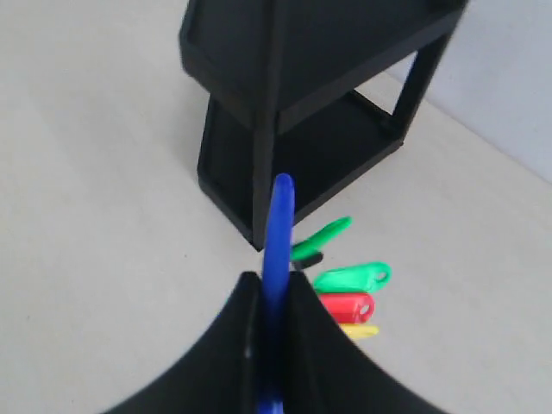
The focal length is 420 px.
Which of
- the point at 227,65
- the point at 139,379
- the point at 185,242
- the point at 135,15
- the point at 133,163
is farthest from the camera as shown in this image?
the point at 135,15

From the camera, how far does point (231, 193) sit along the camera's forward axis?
1.388 ft

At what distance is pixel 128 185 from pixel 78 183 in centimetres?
5.2

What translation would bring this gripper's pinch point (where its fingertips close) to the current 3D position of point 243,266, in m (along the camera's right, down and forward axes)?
(-0.029, 0.041, 0.286)

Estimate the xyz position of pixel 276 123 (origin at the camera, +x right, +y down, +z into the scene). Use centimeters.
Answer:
(0.1, -4.3, 28.0)

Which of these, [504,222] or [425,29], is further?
[504,222]

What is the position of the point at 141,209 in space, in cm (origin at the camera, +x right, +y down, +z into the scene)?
(-13.7, 2.0, 43.9)

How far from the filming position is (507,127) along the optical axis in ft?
1.583

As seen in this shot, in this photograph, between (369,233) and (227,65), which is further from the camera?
(369,233)

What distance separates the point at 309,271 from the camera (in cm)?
40.6

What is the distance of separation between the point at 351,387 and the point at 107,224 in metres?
0.404

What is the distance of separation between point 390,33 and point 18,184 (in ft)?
1.302

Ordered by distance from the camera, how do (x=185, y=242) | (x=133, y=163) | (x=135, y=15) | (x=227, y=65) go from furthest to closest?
(x=135, y=15)
(x=133, y=163)
(x=185, y=242)
(x=227, y=65)

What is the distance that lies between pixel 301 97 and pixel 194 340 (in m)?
0.222

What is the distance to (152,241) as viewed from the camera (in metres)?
0.418

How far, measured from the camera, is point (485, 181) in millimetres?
484

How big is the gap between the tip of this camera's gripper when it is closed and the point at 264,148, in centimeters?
18.5

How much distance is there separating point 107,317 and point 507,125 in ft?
1.507

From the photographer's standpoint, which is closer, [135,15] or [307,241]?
[307,241]

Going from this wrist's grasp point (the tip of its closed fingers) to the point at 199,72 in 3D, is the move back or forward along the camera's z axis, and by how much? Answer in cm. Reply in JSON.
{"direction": "forward", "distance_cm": 19.2}

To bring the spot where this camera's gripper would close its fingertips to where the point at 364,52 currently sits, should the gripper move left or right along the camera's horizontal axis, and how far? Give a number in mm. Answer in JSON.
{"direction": "right", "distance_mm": 67}

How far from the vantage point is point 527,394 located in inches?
13.66

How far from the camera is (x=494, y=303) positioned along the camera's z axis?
1.295ft

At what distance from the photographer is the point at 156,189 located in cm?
45.5

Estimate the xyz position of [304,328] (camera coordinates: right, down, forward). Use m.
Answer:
(0.006, 0.028, 0.085)

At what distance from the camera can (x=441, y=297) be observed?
39.6 cm

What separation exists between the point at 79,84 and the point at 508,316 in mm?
547
